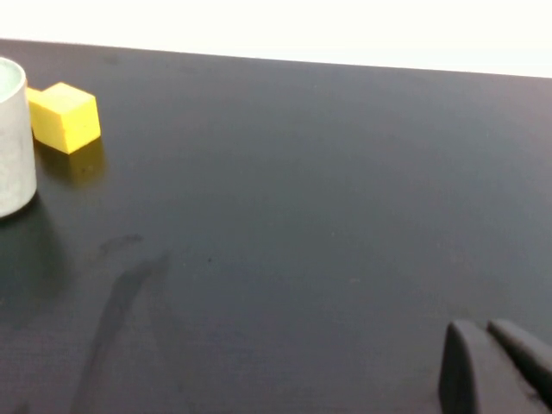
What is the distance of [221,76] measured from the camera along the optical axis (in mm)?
530

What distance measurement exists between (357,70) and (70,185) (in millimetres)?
334

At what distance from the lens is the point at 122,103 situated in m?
0.472

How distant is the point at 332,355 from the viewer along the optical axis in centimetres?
29.3

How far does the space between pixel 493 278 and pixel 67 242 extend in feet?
0.919

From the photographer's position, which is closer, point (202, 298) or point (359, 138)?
point (202, 298)

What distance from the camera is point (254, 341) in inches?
11.59

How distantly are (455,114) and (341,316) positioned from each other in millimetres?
291

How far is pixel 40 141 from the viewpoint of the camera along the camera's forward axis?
0.419m

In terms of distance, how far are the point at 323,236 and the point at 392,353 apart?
9.7 cm

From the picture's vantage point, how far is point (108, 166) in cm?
40.0

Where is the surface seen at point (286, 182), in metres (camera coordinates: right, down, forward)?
(0.014, -0.024, 0.407)

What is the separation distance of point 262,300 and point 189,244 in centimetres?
6.6

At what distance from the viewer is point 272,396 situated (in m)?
0.271

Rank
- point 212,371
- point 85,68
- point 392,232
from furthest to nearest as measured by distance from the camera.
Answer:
point 85,68
point 392,232
point 212,371

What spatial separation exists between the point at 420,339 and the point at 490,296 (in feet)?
0.212

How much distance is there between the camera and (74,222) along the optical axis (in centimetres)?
35.2

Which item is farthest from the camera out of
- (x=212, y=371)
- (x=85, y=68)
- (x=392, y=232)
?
(x=85, y=68)

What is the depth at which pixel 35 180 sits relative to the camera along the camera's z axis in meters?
0.366

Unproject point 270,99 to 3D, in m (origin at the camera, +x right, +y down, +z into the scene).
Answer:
(0.001, -0.110, 0.504)

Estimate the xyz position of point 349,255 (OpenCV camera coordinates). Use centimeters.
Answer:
(5.5, 2.9, 35.3)

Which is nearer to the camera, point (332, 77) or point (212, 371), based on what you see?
point (212, 371)

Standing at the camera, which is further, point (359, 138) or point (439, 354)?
point (359, 138)
